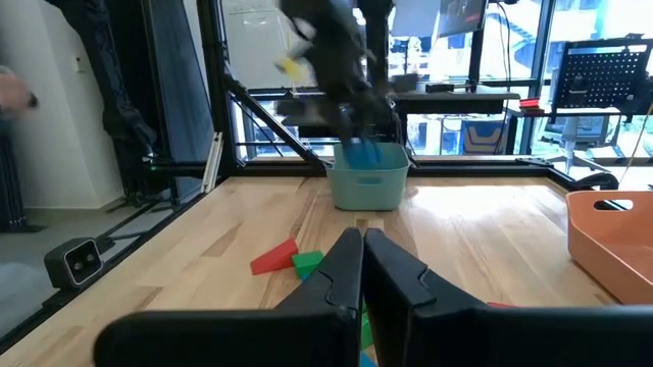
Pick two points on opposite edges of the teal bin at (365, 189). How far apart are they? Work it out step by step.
Actual size ≈ 13.4 cm
Edge pixels: (328, 176), (406, 176)
Size in pixels = 406 - 328 = 78 px
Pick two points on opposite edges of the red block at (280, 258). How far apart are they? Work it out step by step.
Actual size ≈ 6.3 cm
Edge pixels: (254, 274), (297, 249)
Size in pixels = √((297 - 254)² + (274 - 249)²) = 50 px
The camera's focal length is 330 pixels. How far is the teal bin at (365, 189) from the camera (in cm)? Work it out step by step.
Depth = focal length × actual size / size in pixels = 330 × 13.4 / 78 = 56.7 cm
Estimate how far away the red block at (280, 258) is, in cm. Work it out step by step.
Depth = focal length × actual size / size in pixels = 330 × 6.3 / 50 = 41.6 cm
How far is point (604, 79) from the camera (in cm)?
196.9
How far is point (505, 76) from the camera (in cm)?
352.2
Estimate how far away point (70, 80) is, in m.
2.492
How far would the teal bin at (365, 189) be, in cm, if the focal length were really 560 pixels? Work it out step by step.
Depth = focal length × actual size / size in pixels = 560 × 13.4 / 78 = 96.2 cm
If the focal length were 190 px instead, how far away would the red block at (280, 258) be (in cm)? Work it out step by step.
Depth = focal length × actual size / size in pixels = 190 × 6.3 / 50 = 23.9 cm
